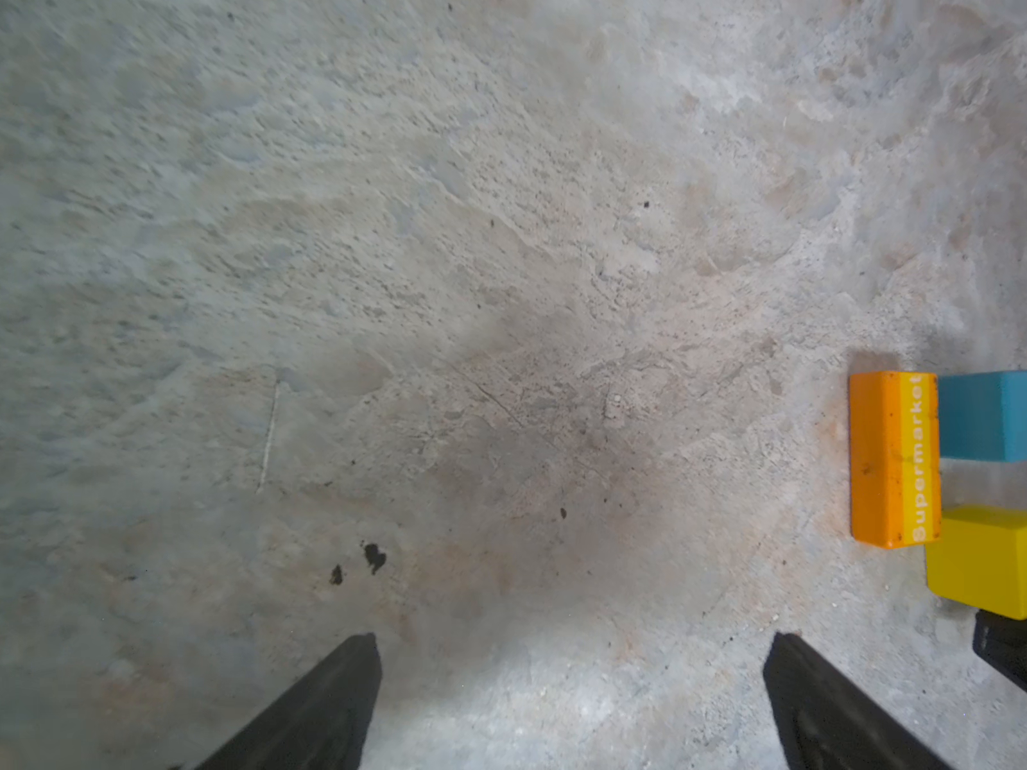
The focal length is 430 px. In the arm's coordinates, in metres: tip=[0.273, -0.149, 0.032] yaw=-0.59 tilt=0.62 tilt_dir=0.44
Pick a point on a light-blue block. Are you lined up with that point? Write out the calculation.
Light-blue block: at (994, 407)
Spot straight below the gripper: (534, 612)
Gap right in the image ≈ 0.159 m
Gap up in the image ≈ 0.054 m
Image right, in the arm's axes = (cos(yaw), sin(yaw)) = (cos(-0.59), sin(-0.59)) = (0.831, -0.556)
Image up, in the arm's axes = (-sin(yaw), cos(yaw)) = (0.556, 0.831)
Move = gap right × image right + gap up × image up = 0.159 × (0.831, -0.556) + 0.054 × (0.556, 0.831) = (0.162, -0.044) m
New position = tip + move = (0.273, -0.149) + (0.162, -0.044) = (0.435, -0.193) m
Distance to move = √(0.162² + (-0.044)²) = 0.168 m
Lined up (within 0.02 m)? 0.168 ≥ 0.02, so no
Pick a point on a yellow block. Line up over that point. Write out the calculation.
Yellow block: at (999, 568)
Spot straight below the gripper: (534, 612)
Gap right in the image ≈ 0.165 m
Gap up in the image ≈ 0.001 m
Image right, in the arm's axes = (cos(yaw), sin(yaw)) = (cos(-0.59), sin(-0.59)) = (0.831, -0.556)
Image up, in the arm's axes = (-sin(yaw), cos(yaw)) = (0.556, 0.831)
Move = gap right × image right + gap up × image up = 0.165 × (0.831, -0.556) + 0.001 × (0.556, 0.831) = (0.138, -0.091) m
New position = tip + move = (0.273, -0.149) + (0.138, -0.091) = (0.411, -0.240) m
Distance to move = √(0.138² + (-0.091)²) = 0.165 m
Lined up to begin with (within 0.02 m)? 0.165 ≥ 0.02, so no
